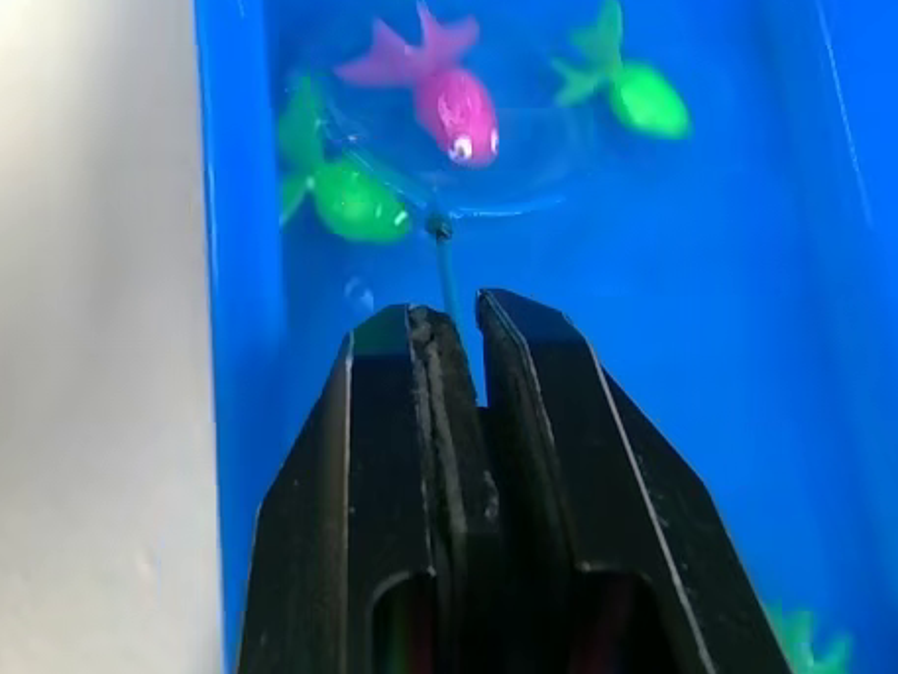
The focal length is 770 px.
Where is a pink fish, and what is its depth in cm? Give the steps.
Location: (454, 111)
Edges: (373, 24), (493, 112)
Span in the image = √((493 - 373)² + (112 - 24)²) = 149 px
Actual span ≈ 3.3 cm
Depth = focal length × actual span / span in the image = 770 × 3.3 / 149 = 17.1 cm
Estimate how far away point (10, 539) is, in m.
0.150
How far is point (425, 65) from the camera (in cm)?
17.3
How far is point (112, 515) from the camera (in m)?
0.156
